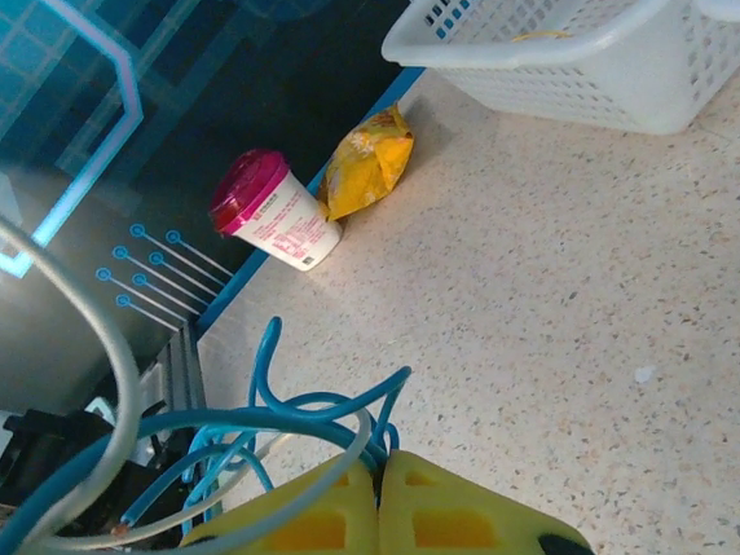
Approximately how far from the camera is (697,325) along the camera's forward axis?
22.8 cm

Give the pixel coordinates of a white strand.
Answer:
[127,382]

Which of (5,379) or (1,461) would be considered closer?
(1,461)

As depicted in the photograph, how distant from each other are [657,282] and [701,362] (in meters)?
0.050

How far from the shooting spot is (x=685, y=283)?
24.3 cm

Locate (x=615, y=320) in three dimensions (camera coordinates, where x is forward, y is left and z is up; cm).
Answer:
(25.9, -12.6, -2.2)

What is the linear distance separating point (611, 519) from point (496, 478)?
0.060m

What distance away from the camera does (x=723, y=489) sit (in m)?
0.188

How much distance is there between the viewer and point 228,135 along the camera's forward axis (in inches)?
24.93

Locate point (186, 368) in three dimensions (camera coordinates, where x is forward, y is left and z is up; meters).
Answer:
(0.614, 0.223, -0.111)

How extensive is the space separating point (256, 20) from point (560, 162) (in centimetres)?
42.1

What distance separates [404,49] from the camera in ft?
1.234

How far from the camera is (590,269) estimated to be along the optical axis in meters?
0.286

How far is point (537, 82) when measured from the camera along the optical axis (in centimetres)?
31.0

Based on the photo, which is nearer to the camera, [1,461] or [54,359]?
[1,461]

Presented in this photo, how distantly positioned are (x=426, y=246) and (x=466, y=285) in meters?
0.068

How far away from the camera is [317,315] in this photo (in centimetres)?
46.9

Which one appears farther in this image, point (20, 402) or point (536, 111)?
point (20, 402)
